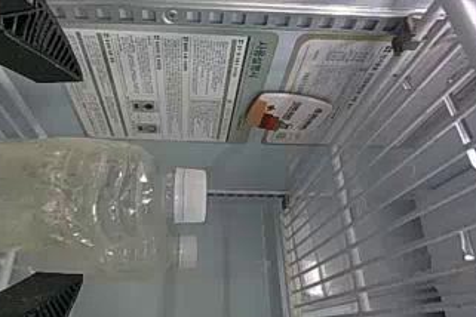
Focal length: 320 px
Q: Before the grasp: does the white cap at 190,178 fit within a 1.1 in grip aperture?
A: Yes
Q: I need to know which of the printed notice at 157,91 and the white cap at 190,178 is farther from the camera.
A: The printed notice
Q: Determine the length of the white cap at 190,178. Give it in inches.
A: 1.1 in
